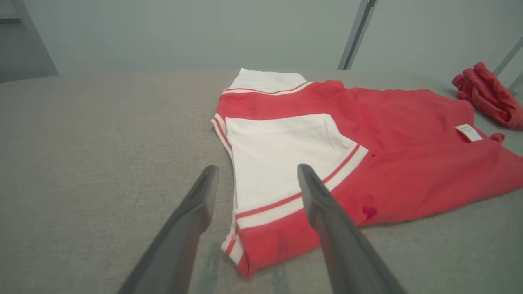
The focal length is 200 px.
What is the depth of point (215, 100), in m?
0.285
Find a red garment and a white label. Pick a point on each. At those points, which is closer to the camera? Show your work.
Red garment: pixel (482, 90), depth ≈ 37.1 cm
White label: pixel (466, 129), depth ≈ 27.7 cm
Comparison: 27.7 < 37.1
Answer: white label
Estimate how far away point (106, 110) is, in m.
0.245
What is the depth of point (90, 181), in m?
0.173
